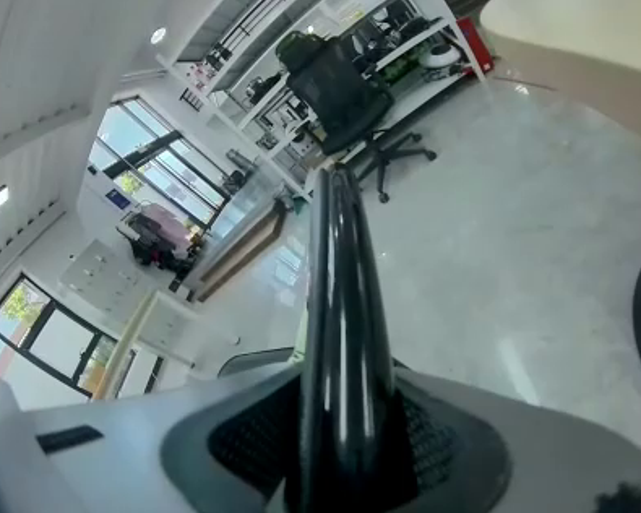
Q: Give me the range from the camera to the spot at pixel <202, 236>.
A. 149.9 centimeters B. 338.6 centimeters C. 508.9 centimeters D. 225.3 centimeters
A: C
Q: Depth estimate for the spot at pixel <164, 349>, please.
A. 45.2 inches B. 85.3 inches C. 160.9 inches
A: B
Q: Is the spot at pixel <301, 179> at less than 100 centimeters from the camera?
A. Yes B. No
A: B
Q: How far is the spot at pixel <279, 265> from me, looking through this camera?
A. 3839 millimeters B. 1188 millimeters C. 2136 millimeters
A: C
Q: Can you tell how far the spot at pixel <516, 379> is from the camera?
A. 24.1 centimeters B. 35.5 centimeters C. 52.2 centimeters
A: C
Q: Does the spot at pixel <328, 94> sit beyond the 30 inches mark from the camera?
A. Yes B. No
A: A
